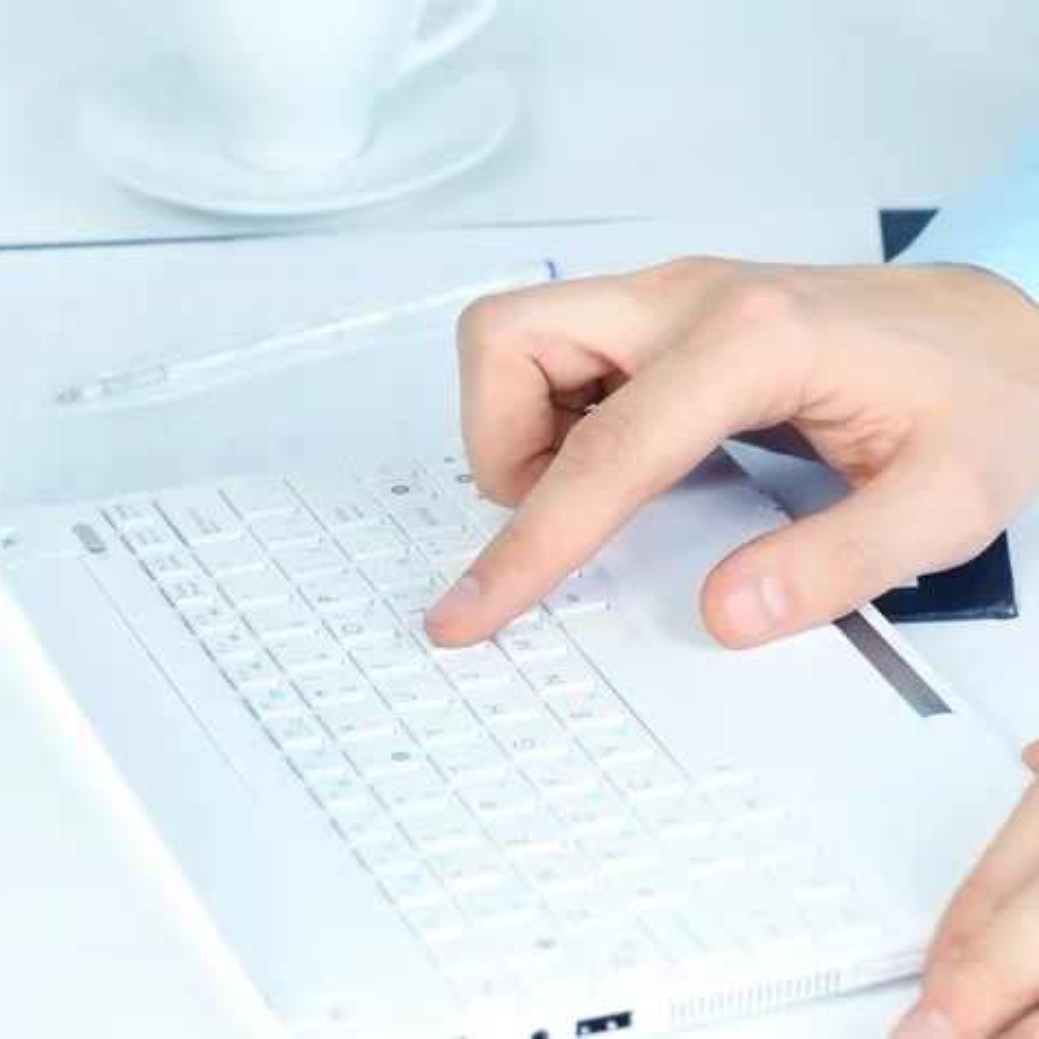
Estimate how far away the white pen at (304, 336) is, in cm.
95.5
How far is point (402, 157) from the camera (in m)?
1.034
